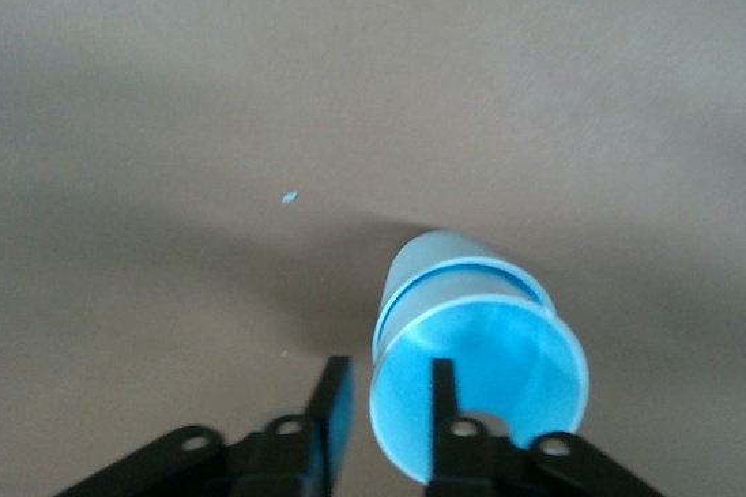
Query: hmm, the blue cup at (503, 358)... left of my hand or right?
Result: Right
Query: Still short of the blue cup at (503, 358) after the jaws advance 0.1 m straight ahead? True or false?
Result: False
